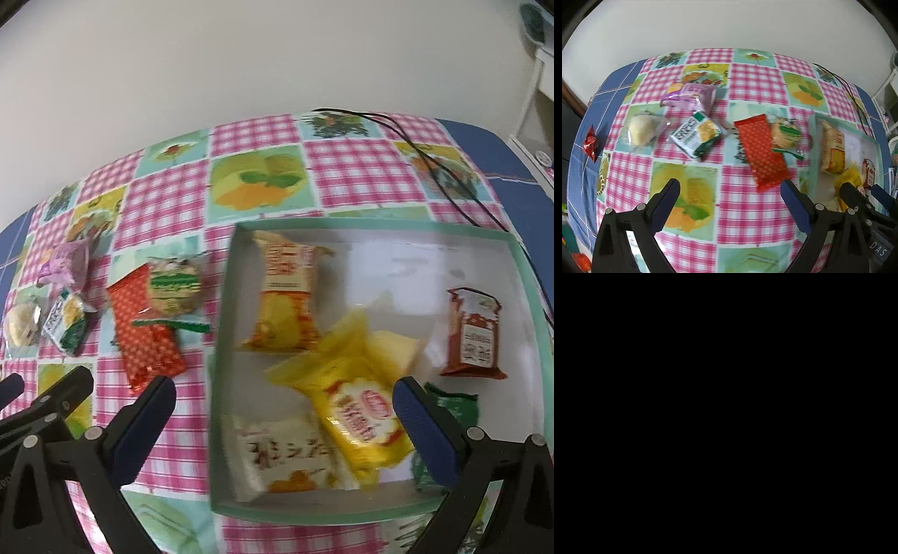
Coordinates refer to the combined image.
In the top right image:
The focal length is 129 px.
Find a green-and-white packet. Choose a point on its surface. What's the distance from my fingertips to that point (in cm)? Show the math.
Where the fingertips would meet: at (729, 177), depth ≈ 13.1 cm
Green-and-white packet: at (697, 136), depth ≈ 18.4 cm
Forward = object depth − fingertip depth = 18.4 − 13.1 = 5.3 cm
Right of the fingertips ≈ -4.5 cm
Down from the fingertips ≈ -4.6 cm
Distance = √(forward² + right² + down²) = √(5.3² + (-4.5)² + (-4.6)²) = 8.3 cm
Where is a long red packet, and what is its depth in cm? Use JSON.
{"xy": [762, 151], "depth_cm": 19.1}
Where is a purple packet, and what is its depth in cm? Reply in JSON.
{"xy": [690, 95], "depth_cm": 20.0}
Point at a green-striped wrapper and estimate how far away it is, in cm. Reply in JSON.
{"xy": [785, 134], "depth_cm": 18.5}
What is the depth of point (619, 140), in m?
0.208
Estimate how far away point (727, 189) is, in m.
0.181
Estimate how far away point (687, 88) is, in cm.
20.1
